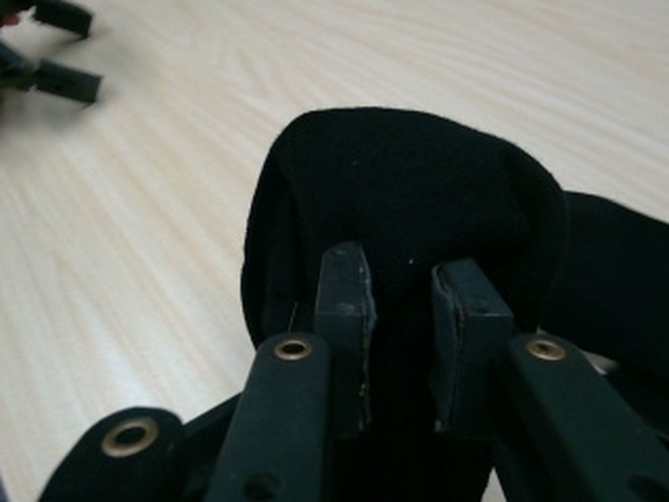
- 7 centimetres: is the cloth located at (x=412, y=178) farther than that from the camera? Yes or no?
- Yes
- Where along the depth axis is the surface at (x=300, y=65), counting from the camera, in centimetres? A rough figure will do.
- ~34 centimetres
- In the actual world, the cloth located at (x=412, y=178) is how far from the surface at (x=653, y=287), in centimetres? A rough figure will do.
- ~17 centimetres
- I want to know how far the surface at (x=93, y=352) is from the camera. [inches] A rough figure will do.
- ~10 inches
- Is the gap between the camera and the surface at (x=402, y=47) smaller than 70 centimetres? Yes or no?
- Yes
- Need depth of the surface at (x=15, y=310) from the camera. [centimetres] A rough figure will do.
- ~27 centimetres
